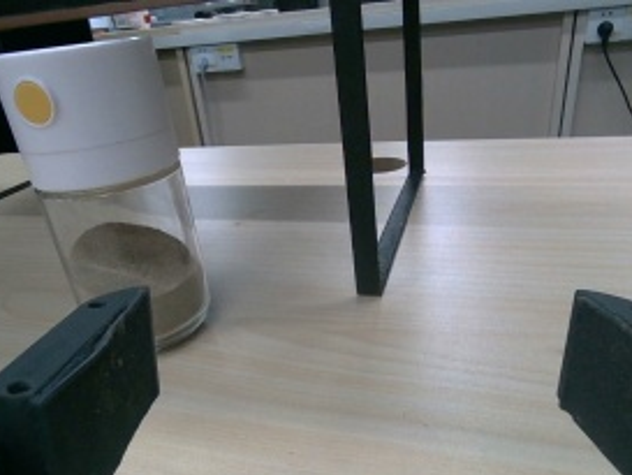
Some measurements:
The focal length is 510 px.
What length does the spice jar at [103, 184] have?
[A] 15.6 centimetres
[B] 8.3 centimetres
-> [A] 15.6 centimetres
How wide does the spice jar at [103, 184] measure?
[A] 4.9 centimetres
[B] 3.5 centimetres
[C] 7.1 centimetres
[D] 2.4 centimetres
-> [C] 7.1 centimetres
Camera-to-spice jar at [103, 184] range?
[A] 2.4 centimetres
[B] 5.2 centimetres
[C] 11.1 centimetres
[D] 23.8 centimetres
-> [D] 23.8 centimetres
